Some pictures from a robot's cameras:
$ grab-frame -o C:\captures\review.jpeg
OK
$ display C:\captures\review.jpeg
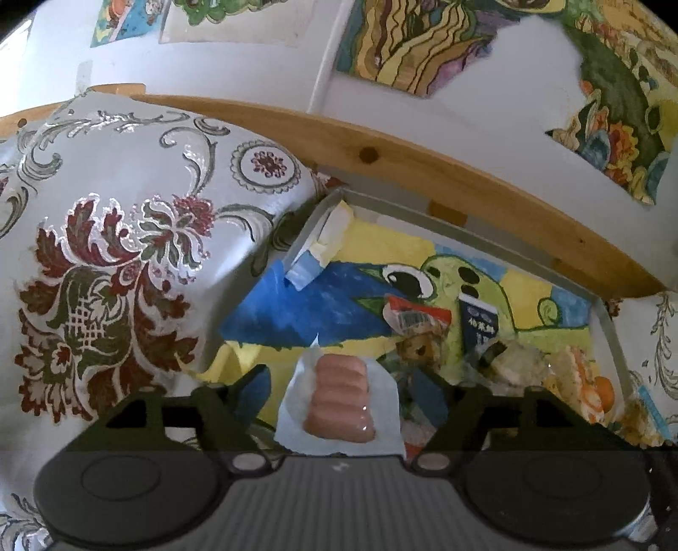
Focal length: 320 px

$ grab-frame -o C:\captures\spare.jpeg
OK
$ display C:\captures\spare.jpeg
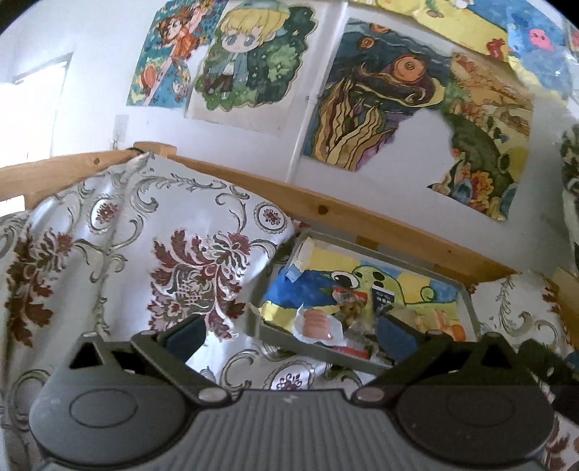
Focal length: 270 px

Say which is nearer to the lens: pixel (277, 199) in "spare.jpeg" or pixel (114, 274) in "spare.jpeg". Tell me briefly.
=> I'd say pixel (114, 274) in "spare.jpeg".
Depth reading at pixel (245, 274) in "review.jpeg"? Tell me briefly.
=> Close to 22.9 centimetres.
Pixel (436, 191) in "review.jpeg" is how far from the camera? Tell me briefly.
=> Depth: 33.0 centimetres.
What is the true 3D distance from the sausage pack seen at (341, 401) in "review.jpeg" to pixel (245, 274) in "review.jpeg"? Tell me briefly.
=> Somewhere around 12.3 centimetres.
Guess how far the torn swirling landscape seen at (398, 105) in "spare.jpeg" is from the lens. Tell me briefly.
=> The torn swirling landscape seen at (398, 105) in "spare.jpeg" sits about 48.9 centimetres away.
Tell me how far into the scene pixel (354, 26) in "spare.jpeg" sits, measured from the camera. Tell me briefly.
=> 44.1 centimetres or so.
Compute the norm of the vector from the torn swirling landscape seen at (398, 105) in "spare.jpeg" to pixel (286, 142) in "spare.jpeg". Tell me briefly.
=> Somewhere around 26.7 centimetres.
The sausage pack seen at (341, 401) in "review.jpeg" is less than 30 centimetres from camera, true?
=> Yes
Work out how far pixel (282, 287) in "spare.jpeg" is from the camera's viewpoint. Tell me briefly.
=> About 39.1 centimetres.
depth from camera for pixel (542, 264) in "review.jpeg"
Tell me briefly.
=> Roughly 33.6 centimetres.
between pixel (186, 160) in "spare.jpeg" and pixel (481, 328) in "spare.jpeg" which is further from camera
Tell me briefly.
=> My answer is pixel (186, 160) in "spare.jpeg".
